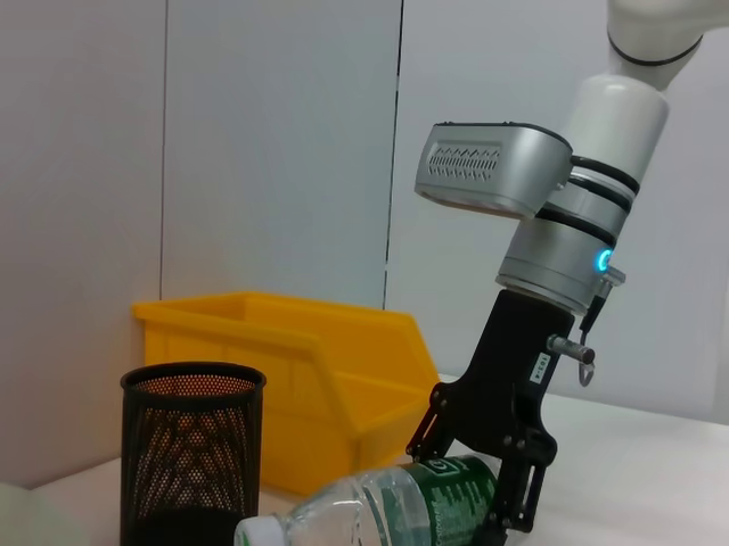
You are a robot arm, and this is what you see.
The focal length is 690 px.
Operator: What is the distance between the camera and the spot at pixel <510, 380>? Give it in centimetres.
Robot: Approx. 39.1 centimetres
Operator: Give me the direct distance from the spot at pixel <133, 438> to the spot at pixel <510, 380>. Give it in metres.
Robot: Approx. 0.210 metres
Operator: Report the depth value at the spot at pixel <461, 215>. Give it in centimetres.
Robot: Approx. 86.4 centimetres
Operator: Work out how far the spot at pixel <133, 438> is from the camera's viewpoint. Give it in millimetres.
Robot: Approx. 380 millimetres
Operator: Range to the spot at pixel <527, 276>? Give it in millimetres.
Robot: Approx. 398 millimetres
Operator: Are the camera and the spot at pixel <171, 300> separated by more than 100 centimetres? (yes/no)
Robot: No
